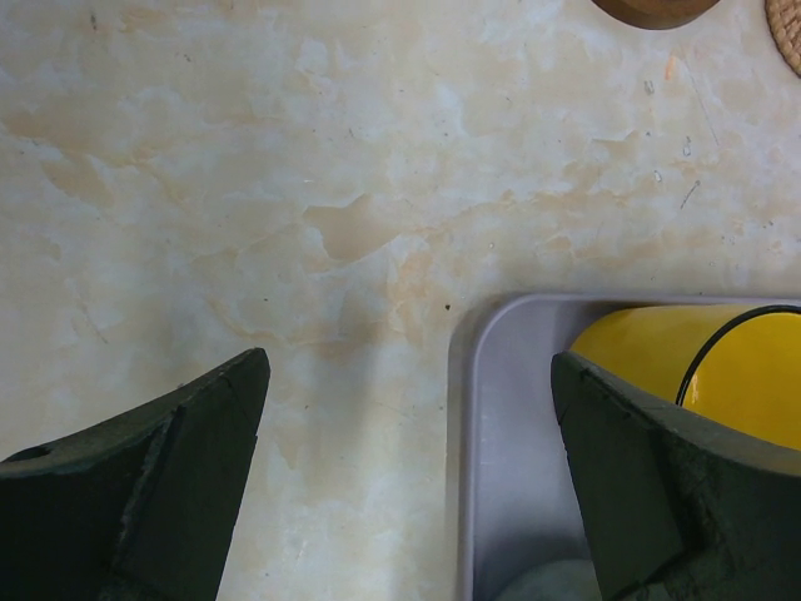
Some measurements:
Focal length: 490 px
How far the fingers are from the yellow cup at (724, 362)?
170 mm.

